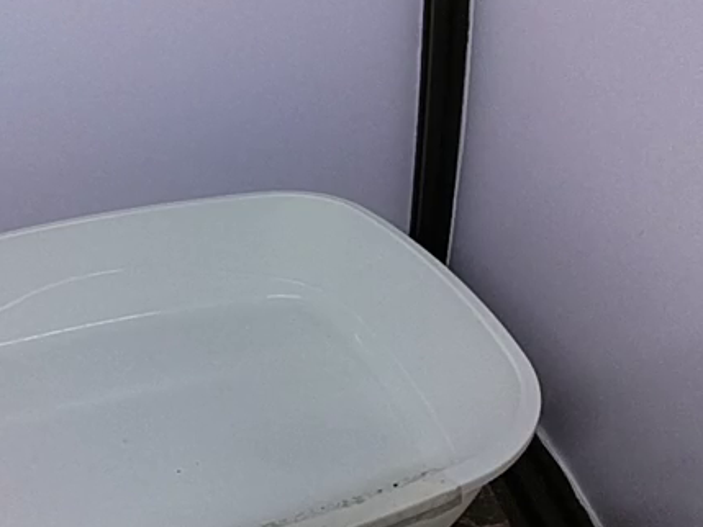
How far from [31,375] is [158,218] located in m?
0.14

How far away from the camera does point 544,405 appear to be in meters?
0.36

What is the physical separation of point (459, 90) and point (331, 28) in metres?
0.12

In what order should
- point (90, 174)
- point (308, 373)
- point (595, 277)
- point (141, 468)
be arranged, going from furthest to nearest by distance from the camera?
point (90, 174)
point (308, 373)
point (595, 277)
point (141, 468)

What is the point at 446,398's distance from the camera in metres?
0.27

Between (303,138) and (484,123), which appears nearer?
(484,123)

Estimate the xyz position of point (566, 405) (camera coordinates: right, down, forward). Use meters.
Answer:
(0.139, 0.089, 0.336)

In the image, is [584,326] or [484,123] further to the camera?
[484,123]

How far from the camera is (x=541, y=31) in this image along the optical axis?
13.26 inches

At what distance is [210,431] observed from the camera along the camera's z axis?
0.945 feet

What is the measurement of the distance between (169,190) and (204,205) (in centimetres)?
10.6

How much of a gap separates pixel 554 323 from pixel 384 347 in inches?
4.55

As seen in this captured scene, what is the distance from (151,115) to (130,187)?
65mm

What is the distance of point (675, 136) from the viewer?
0.777 ft

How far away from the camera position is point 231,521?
0.779ft

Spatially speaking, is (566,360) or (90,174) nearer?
(566,360)

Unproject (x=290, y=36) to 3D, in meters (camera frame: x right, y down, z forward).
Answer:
(-0.048, -0.185, 0.431)

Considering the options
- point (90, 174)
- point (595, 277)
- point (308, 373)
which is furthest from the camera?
point (90, 174)

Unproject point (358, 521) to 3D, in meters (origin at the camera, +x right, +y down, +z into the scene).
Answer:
(0.003, 0.077, 0.155)

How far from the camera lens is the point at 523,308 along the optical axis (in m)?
0.39

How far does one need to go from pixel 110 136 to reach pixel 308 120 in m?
0.17

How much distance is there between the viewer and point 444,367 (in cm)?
27.7

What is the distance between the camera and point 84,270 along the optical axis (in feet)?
1.16
